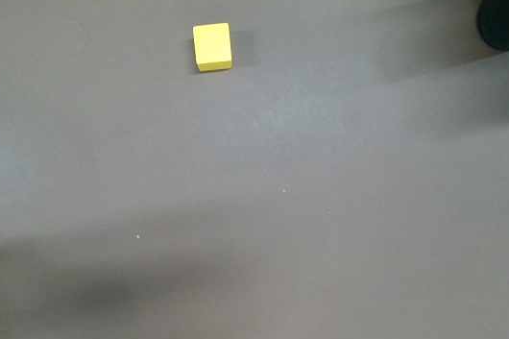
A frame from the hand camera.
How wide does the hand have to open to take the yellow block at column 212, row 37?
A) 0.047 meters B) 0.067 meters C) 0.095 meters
A)
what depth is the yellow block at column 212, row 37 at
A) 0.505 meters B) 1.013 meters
A)
